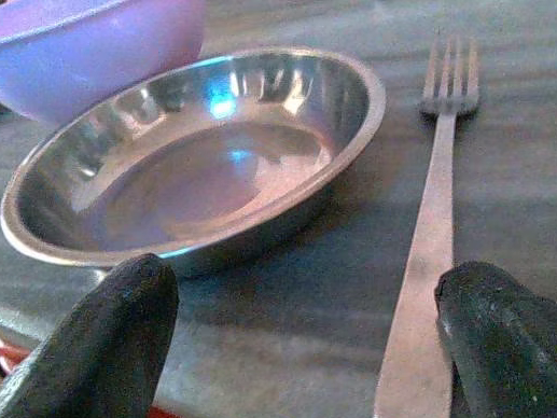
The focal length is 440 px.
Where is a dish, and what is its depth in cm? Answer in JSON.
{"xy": [205, 162], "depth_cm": 20.4}
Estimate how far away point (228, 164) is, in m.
0.198
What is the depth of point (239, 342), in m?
0.129
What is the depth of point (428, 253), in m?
0.127
